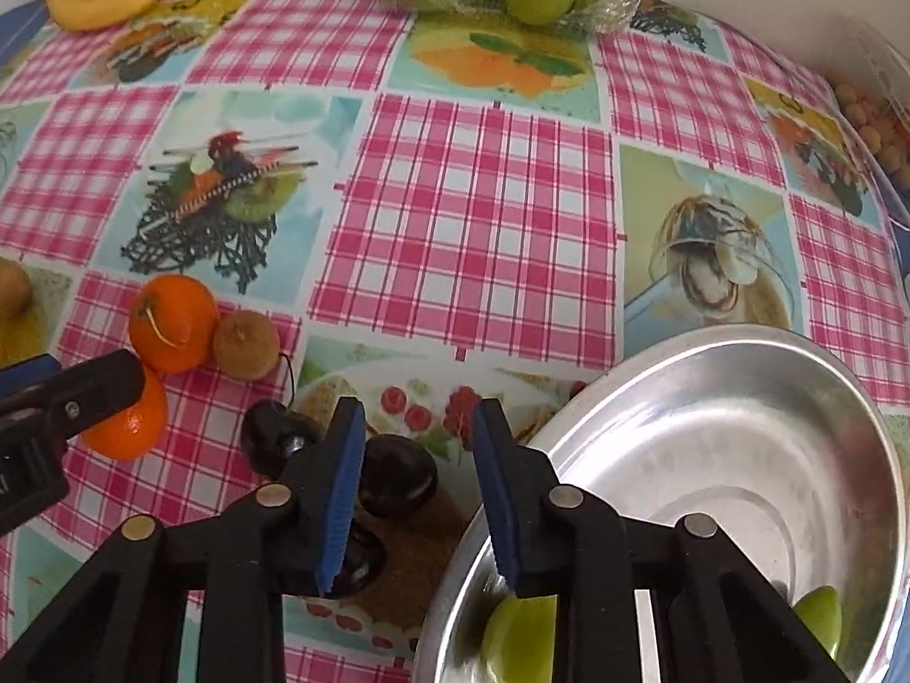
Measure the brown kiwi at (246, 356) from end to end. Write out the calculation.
True span ≈ 2.5 cm
Endpoints: (246, 310), (246, 382)
Apparent span = 382 - 310 = 72 px
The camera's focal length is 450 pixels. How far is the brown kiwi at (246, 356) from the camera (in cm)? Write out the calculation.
Depth = focal length * true span / apparent span = 450 * 2.5 / 72 = 15.6 cm
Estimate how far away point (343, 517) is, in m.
0.08
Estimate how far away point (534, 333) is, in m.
0.17
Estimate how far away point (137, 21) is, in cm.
28.0
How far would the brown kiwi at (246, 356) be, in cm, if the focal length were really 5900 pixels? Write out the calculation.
Depth = focal length * true span / apparent span = 5900 * 2.5 / 72 = 204.9 cm
